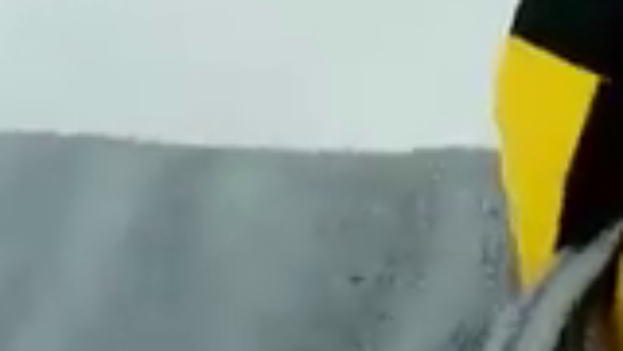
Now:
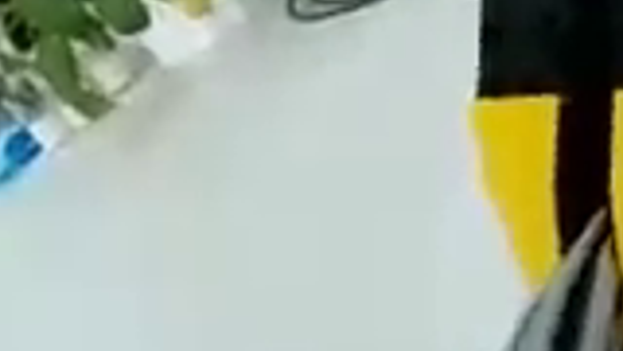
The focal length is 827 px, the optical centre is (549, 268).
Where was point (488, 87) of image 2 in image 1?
moved
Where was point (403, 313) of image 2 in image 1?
[285, 4]
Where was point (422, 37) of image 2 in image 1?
out of view
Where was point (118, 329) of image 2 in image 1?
out of view
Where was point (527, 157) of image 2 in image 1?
moved
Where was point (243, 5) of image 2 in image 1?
out of view
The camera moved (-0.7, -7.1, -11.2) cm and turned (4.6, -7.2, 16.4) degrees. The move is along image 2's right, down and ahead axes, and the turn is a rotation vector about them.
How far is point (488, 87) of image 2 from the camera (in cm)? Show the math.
In image 1: it moved, so can't triangulate
Depth ≈ 15.3 cm
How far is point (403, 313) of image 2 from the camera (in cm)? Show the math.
In image 1: (285, 4)
Lens distortion: too large to triangulate
Depth ≈ 41.4 cm
